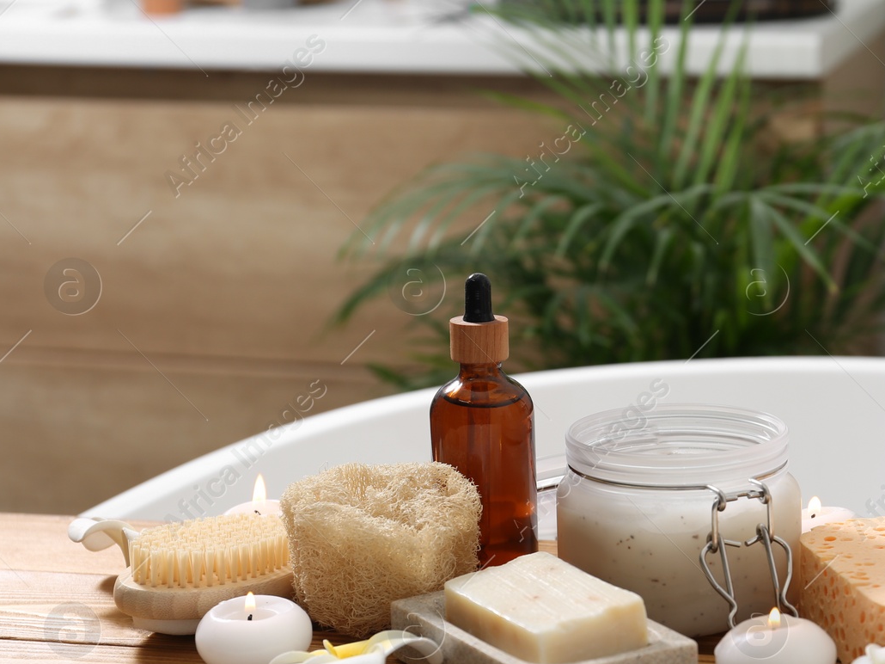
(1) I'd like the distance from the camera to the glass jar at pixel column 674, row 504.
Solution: 82.9 cm.
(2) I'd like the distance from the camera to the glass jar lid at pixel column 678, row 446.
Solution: 89.8 cm.
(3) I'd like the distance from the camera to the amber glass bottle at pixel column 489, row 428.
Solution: 86.8 cm.
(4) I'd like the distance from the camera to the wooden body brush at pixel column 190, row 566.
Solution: 85.5 cm.
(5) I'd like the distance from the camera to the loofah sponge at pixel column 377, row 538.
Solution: 82.6 cm.
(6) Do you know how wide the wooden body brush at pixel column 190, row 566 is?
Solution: 4.9 cm.
